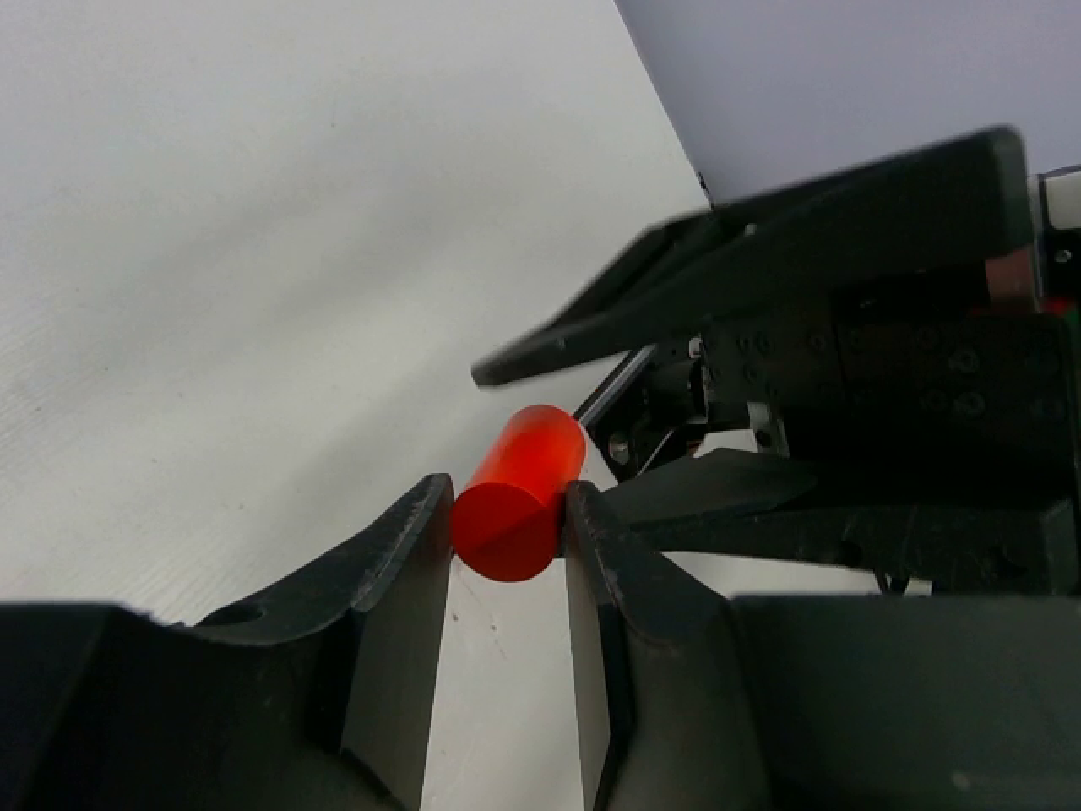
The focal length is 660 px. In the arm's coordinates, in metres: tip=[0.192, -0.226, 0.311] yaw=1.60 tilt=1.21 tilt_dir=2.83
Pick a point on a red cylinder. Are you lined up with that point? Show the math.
Red cylinder: at (504, 516)
Spot straight below the gripper: (509, 491)
Gap right in the image ≈ -0.009 m
Gap up in the image ≈ -0.007 m
Image right, in the arm's axes = (cos(yaw), sin(yaw)) = (cos(1.60), sin(1.60)) = (-0.029, 1.000)
Image up, in the arm's axes = (-sin(yaw), cos(yaw)) = (-1.000, -0.029)
Move = gap right × image right + gap up × image up = -0.009 × (-0.029, 1.000) + (-0.007) × (-1.000, -0.029) = (0.007, -0.009) m
Goal = tip + move = (0.192, -0.226) + (0.007, -0.009) = (0.199, -0.235) m
Distance to move = √(0.007² + (-0.009)²) = 0.011 m
Lined up (within 0.02 m)? 0.011 < 0.02, so yes
